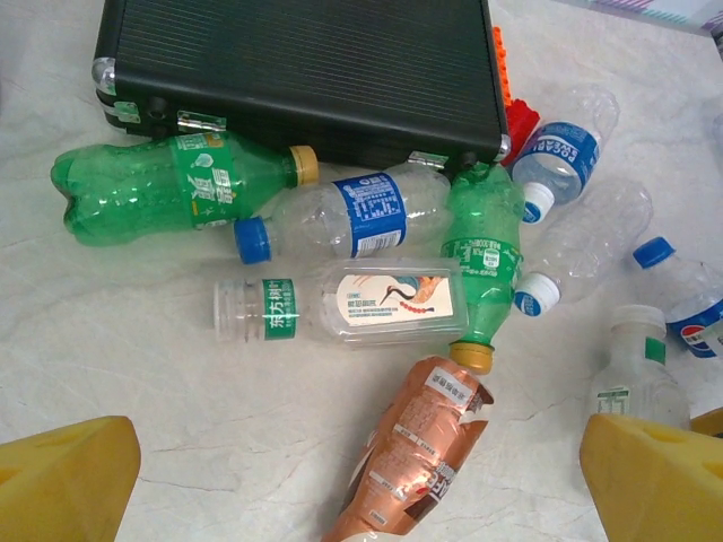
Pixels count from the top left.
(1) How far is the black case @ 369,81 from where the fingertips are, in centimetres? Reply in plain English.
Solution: The black case @ 369,81 lies roughly 28.9 centimetres from the fingertips.
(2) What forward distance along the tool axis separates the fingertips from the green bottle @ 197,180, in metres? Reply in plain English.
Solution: The green bottle @ 197,180 lies ahead of the gripper tips, along the gripper axis, by 0.195 metres.
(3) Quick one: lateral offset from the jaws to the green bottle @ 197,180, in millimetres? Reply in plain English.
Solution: The lateral move that lines the hand up with the green bottle @ 197,180 is 95 millimetres left.
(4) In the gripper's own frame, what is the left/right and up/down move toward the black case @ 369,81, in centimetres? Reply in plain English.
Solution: To line the gripper up with the black case @ 369,81 in its own frame, it should move 1.1 centimetres right and 5.6 centimetres up.
